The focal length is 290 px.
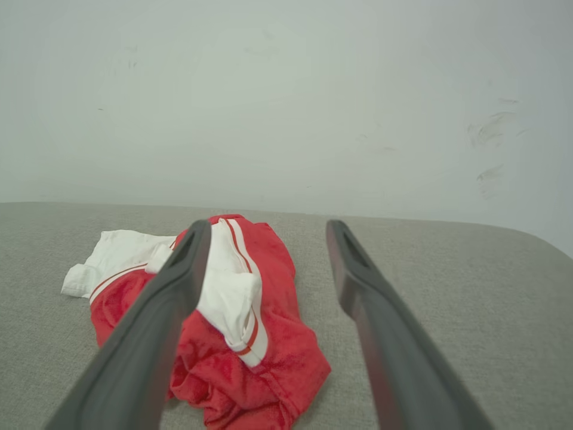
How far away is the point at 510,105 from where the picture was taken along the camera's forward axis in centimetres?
56.8

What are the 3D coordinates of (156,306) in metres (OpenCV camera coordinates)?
(-0.033, 0.023, 0.072)

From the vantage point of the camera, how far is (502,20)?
512 millimetres

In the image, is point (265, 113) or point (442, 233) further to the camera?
point (265, 113)

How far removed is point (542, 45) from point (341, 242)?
2.249 ft

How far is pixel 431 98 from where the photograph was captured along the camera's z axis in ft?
1.891

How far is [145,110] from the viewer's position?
642 mm

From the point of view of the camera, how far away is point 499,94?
0.561 metres

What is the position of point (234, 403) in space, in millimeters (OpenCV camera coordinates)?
(-35, 126, 192)

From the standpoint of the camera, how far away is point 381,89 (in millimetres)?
579

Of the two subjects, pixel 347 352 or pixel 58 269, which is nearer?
pixel 347 352

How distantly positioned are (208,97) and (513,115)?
2.001 feet

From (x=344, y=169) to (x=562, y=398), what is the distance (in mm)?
504

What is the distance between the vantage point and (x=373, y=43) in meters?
0.546

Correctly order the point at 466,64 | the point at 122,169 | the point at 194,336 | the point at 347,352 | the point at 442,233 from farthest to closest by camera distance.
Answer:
the point at 122,169, the point at 466,64, the point at 442,233, the point at 347,352, the point at 194,336

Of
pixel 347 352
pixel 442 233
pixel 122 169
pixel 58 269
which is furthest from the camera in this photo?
pixel 122 169

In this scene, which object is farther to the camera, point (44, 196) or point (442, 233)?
point (44, 196)

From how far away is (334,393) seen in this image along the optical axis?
0.714 ft

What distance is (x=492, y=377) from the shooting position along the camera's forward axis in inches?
9.10

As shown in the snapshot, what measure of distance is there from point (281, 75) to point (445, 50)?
1.002 ft

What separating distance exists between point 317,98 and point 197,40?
272mm

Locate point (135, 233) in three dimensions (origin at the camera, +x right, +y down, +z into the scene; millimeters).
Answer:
(-206, 25, 384)

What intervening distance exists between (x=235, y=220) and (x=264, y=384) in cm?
16.7
